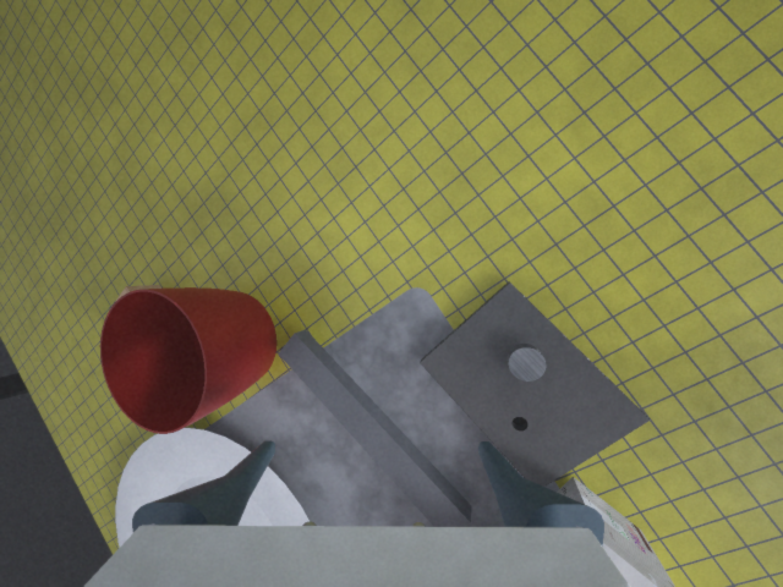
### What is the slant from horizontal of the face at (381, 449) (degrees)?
0°

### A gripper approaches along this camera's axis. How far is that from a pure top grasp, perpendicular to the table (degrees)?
18°

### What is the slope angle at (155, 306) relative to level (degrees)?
87°

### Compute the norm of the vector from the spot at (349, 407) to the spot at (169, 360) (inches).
6 inches

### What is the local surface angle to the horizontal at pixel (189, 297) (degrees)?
89°

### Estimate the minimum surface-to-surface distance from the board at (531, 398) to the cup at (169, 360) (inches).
4 inches

